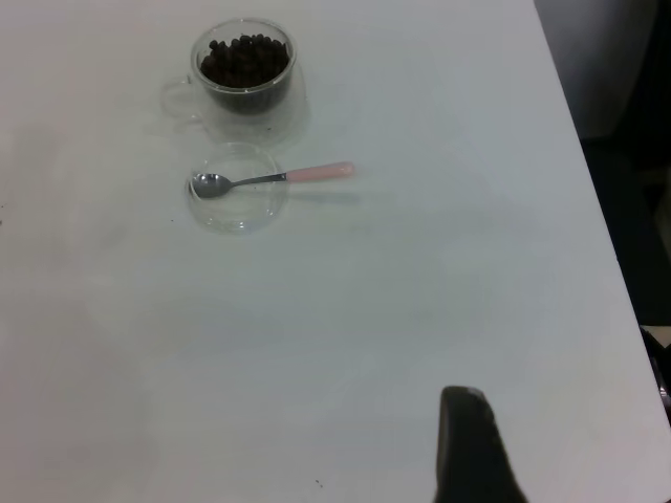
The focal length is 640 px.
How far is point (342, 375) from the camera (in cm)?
47.6
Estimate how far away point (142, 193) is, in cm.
55.9
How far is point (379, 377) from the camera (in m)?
0.475
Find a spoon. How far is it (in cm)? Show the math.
Location: (211, 186)
Edge pixels: (192, 187), (350, 174)
Size in the image = sqrt((350 - 192)^2 + (187 - 174)^2) = 159 px
True size ≈ 13.8 cm
Depth = focal length * true size / size in the image = 640 * 13.8 / 159 = 55.5 cm
